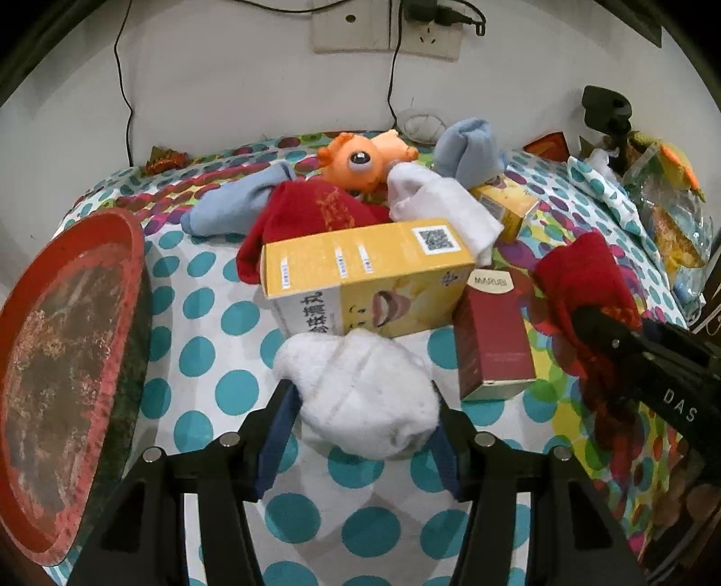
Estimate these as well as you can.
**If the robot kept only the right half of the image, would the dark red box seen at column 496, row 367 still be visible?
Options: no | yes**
yes

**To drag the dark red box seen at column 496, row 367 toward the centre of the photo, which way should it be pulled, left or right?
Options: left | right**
left

